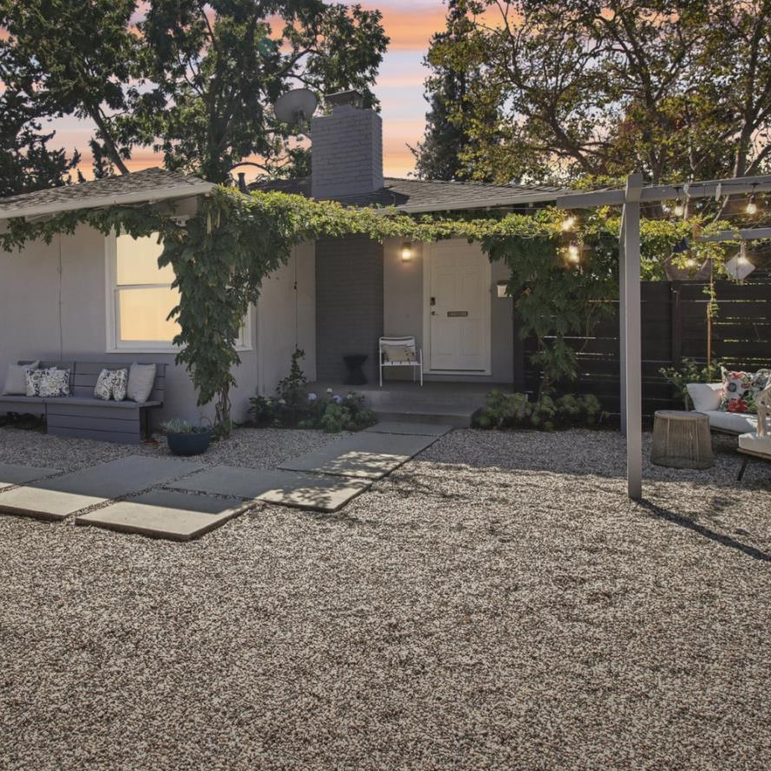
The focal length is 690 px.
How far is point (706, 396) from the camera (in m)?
6.30
